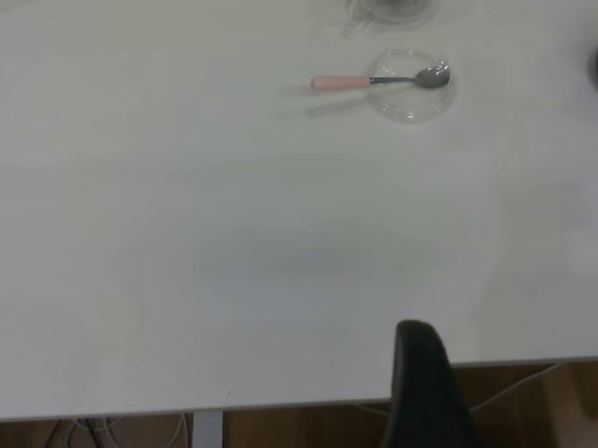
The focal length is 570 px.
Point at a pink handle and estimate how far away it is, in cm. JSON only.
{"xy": [320, 83], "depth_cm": 55.7}
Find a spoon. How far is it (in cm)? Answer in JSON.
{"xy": [434, 77], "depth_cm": 57.0}
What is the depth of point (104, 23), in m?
0.611
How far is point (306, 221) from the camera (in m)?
0.509
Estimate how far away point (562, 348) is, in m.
0.458
